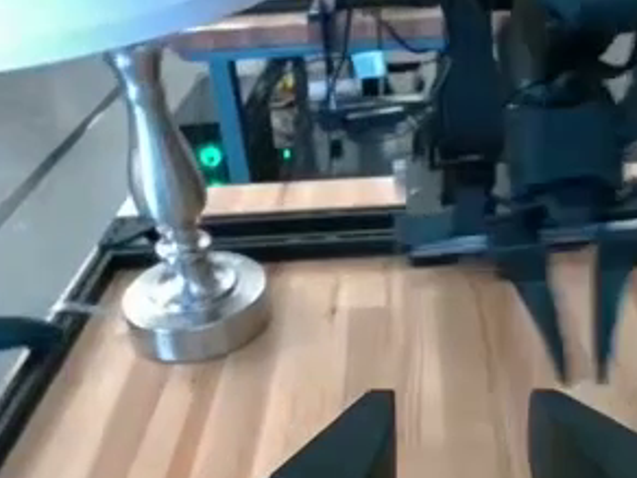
What distance is the spot at x=258, y=193 from the camera at?
88 centimetres
Measure how far the spot at x=88, y=118 and the spot at x=66, y=197 are from each other.
92 centimetres
what depth is the spot at x=66, y=197 at
306 centimetres
